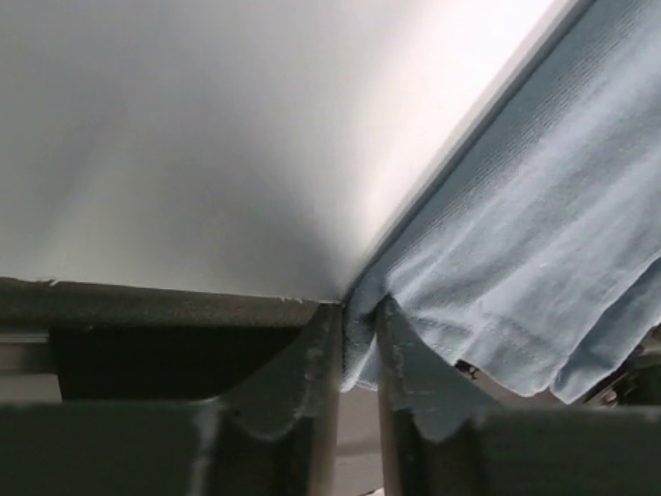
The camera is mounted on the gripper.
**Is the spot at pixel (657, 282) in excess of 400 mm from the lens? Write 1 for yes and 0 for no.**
0

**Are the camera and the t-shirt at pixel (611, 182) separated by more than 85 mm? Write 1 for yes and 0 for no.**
1

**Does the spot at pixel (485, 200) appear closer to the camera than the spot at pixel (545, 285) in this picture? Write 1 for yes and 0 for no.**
1

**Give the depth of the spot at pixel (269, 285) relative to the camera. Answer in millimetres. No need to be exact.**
128 mm

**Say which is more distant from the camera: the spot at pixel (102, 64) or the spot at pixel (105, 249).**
the spot at pixel (105, 249)

